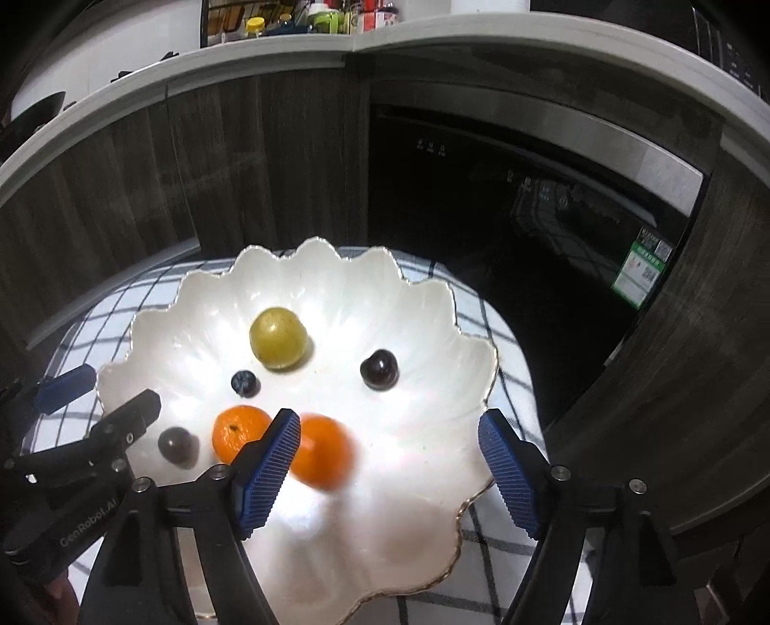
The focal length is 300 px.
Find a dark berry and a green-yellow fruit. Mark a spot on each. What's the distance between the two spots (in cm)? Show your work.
Dark berry: at (380, 368), depth ≈ 21.4 cm
Green-yellow fruit: at (276, 335), depth ≈ 21.3 cm
Difference across the image ≈ 8.2 cm
Depth difference = 21.4 - 21.3 = 0.1 cm
Distance = sqrt(difference across the image^2 + depth difference^2) = sqrt(8.2^2 + 0.1^2) = 8.2 cm
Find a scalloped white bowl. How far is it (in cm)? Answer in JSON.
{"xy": [386, 534], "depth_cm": 13.9}
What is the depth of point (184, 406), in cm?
20.1
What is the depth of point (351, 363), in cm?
24.2
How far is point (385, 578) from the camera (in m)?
0.101
